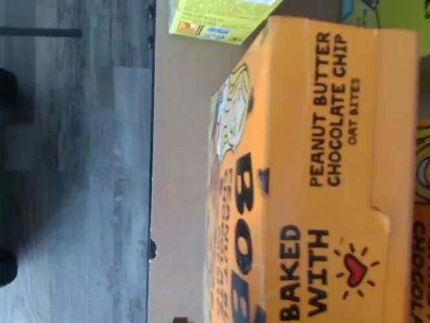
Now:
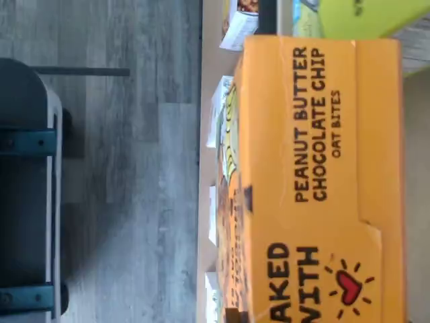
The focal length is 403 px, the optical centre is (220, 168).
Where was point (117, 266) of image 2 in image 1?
[71, 235]
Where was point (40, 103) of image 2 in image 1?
out of view
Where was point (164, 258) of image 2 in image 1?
[120, 228]
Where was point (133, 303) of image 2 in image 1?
[87, 273]
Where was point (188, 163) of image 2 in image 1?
[145, 131]
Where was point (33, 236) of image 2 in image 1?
out of view
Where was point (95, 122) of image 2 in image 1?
[46, 86]
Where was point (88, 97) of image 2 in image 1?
[37, 59]
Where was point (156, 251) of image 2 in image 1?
[112, 221]
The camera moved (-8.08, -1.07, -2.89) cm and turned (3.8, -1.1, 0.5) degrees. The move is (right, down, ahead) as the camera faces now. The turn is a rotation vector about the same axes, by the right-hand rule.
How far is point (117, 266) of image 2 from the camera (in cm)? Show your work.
Same point in image 1: (71, 235)
Lens distortion: small
With the camera's turn undone = (71, 235) rotated by (-3.8, 1.1, -0.5) degrees = (79, 264)
Parallax in x = 79 − 117 = -38 px
Pixels from centre = 79 − 220 = -141 px
Depth = (focal length × move right − pixels from centre × move ahead) ÷ parallax = (403 × (-8.08) − (-141) × (-2.89)) ÷ (-38) = (-3256.24 − 407.49) ÷ (-38) = -3663.73 ÷ (-38) = 96.4 cm
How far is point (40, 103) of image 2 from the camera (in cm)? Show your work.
Same point in image 1: out of view, so can't triangulate
Estimated depth ≈ 64.0 cm
